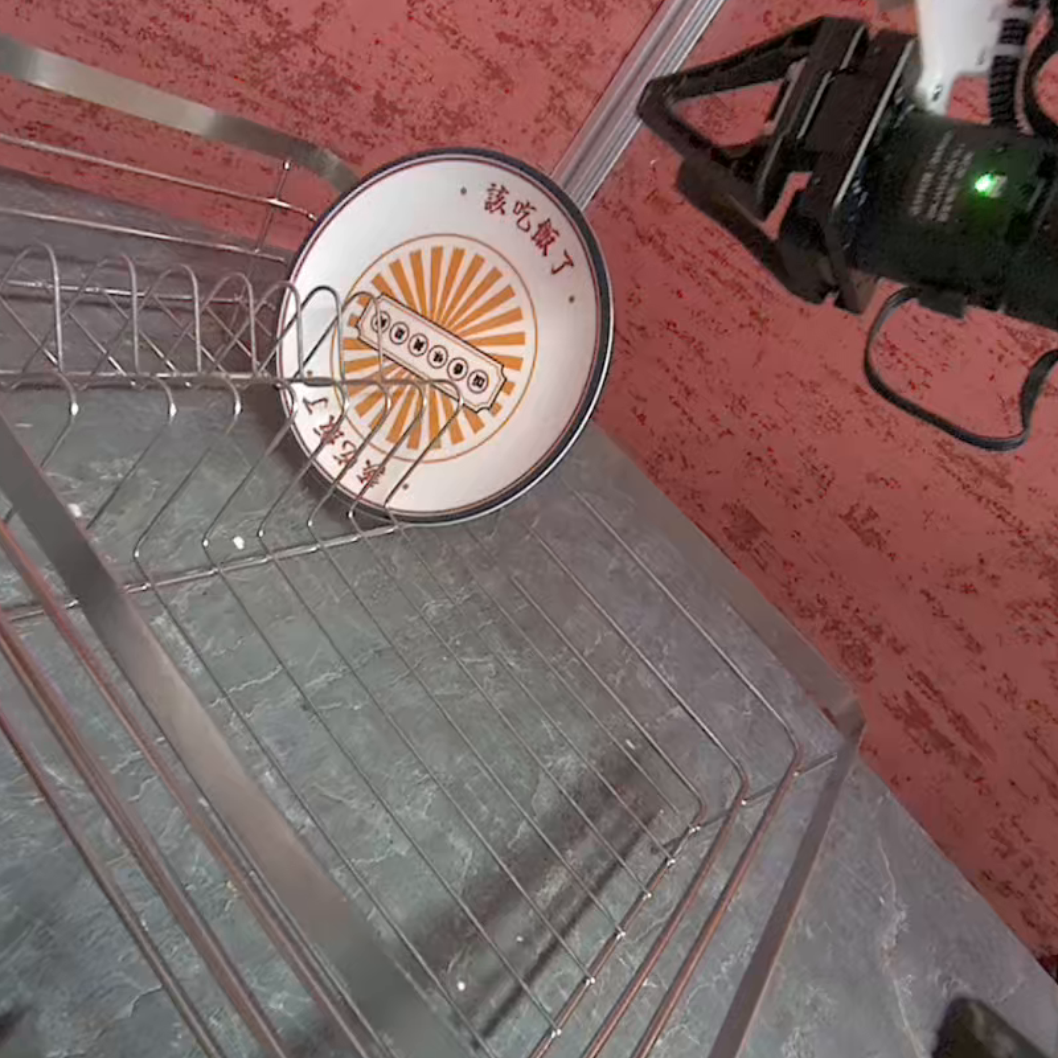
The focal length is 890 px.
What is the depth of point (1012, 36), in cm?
30.9
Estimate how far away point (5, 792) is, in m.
0.262
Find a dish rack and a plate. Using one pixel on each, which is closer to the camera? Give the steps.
Dish rack: pixel (441, 779), depth ~ 37.3 cm
Plate: pixel (450, 306), depth ~ 45.8 cm
Comparison: 37.3 < 45.8
Closer to the camera: dish rack
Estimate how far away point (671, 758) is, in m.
0.504
